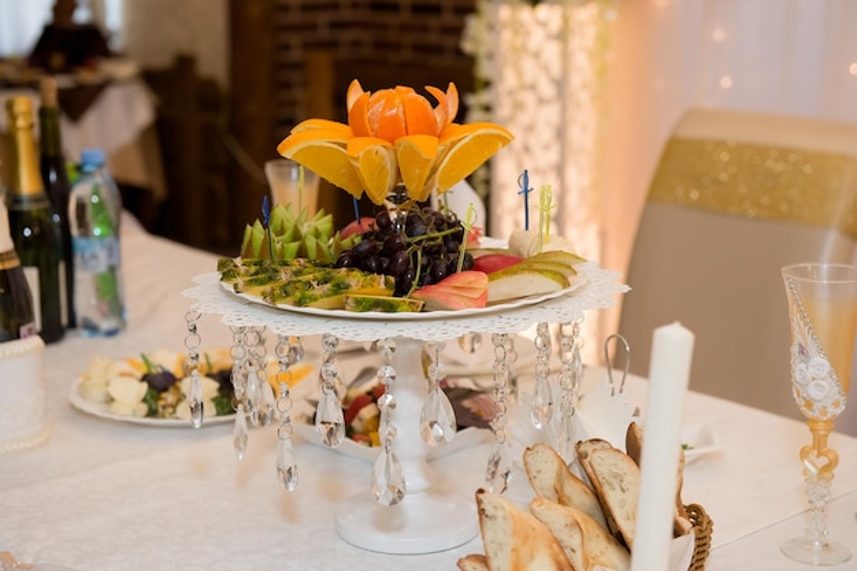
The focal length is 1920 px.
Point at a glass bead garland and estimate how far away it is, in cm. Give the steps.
Pixel: (386, 433)
Endpoints: (385, 340), (388, 504)
Size in pixels = √((388 - 385)² + (504 - 340)²) = 164 px
Actual size ≈ 12.4 cm
Distance from the camera = focal length × actual size / size in pixels = 1920 × 12.4 / 164 = 145.2 cm
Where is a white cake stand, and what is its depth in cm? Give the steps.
Pixel: (410, 390)
Endpoints: (336, 518), (627, 288)
Size in pixels = √((627 - 336)² + (518 - 288)²) = 371 px
Actual size ≈ 29.9 cm
Distance from the camera = focal length × actual size / size in pixels = 1920 × 29.9 / 371 = 154.7 cm
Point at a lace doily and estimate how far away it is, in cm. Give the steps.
Pixel: (412, 329)
Endpoints: (195, 308), (614, 304)
Size in pixels = √((614 - 195)² + (308 - 304)²) = 419 px
Actual size ≈ 31.9 cm
Distance from the camera = focal length × actual size / size in pixels = 1920 × 31.9 / 419 = 146.2 cm
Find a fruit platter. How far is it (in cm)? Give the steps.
Pixel: (397, 299)
Endpoints: (393, 89), (401, 549)
Size in pixels = √((401 - 393)² + (549 - 89)²) = 460 px
Actual size ≈ 36.3 cm
Distance from the camera = focal length × actual size / size in pixels = 1920 × 36.3 / 460 = 151.5 cm
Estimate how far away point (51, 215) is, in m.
2.11
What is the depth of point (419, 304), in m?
1.45
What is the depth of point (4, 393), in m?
1.74
